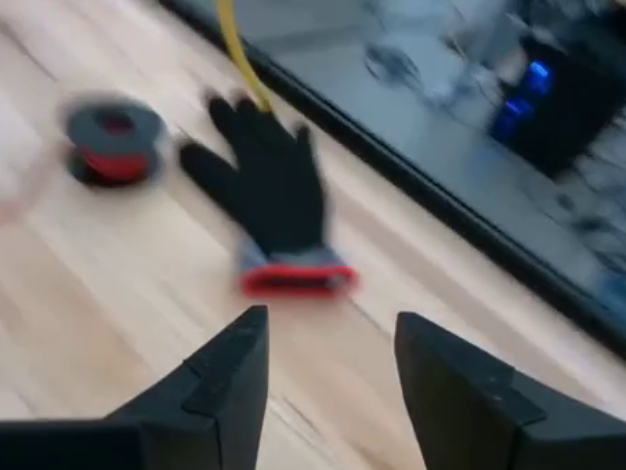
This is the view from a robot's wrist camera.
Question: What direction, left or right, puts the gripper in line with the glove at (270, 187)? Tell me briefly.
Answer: Compared with the jaws, the glove at (270, 187) is off to the left.

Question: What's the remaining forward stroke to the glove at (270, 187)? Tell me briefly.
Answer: Looking down the gripper's axis, the fingertips are behind the glove at (270, 187) by 9.4 in.

